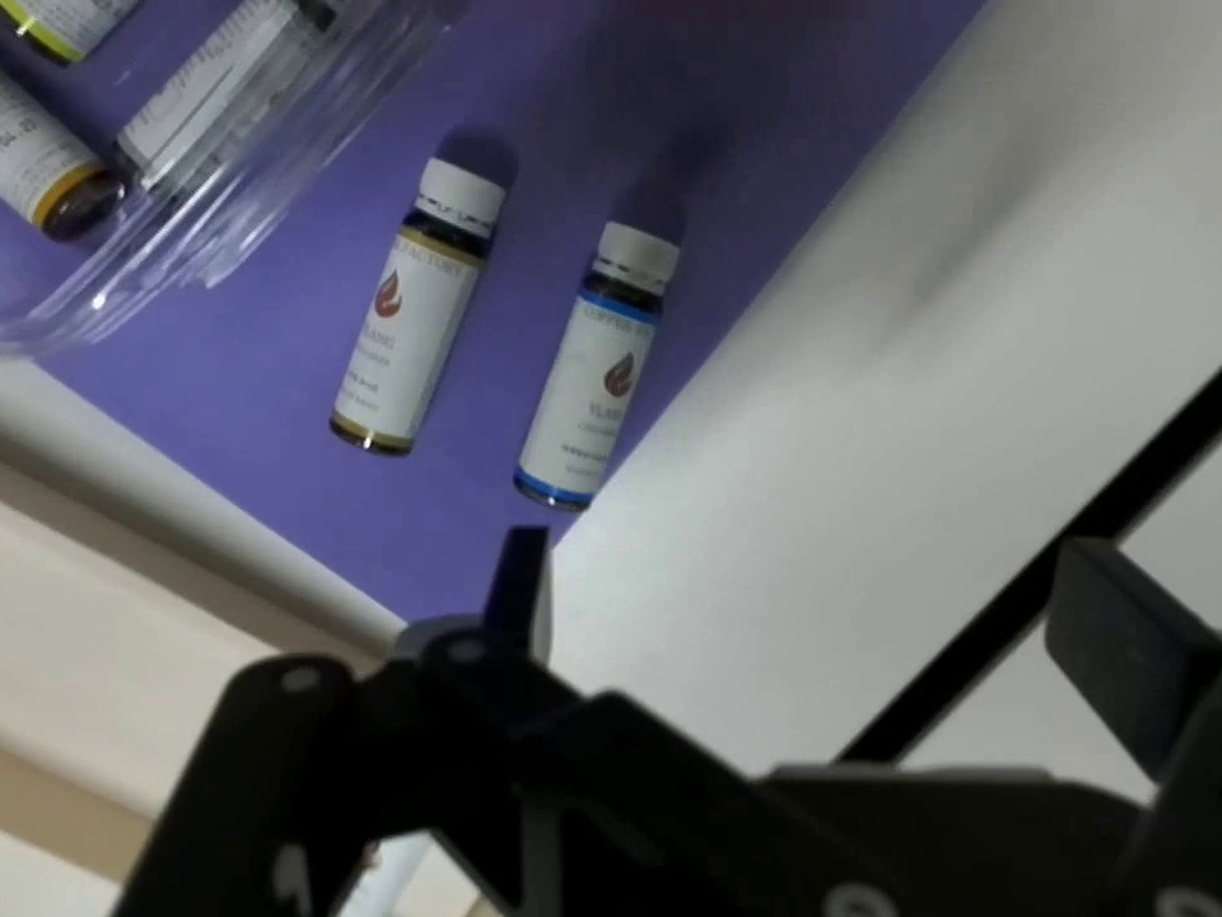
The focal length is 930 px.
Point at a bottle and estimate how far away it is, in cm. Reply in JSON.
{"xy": [595, 373], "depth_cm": 24.8}
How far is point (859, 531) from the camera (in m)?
0.29
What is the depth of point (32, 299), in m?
0.26
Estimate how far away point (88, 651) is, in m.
0.28
